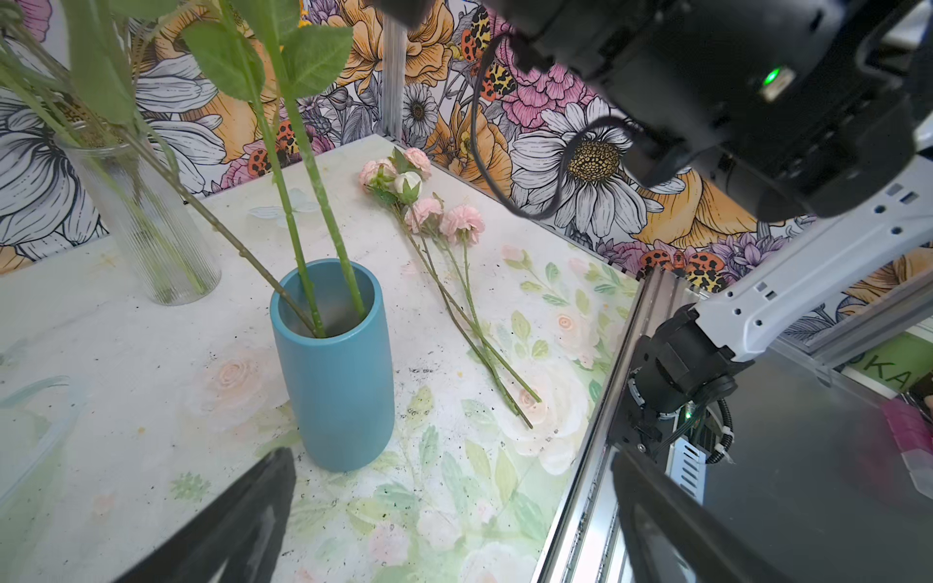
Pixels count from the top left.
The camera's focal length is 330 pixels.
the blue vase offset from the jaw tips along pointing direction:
0.11 m
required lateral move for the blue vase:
Left
